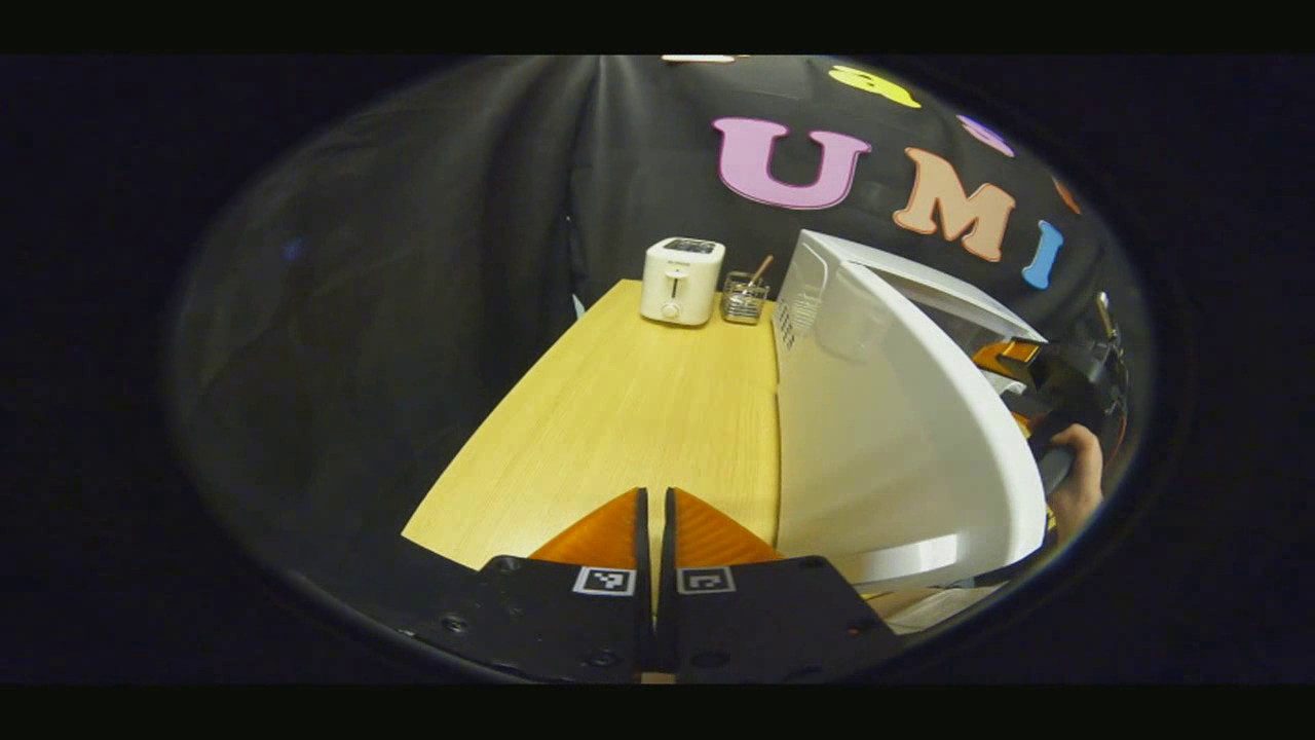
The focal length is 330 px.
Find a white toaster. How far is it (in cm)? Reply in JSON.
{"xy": [682, 260], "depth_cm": 48.2}
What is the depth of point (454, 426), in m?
0.519
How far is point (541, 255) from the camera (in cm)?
63.0
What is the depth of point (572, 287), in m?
0.805
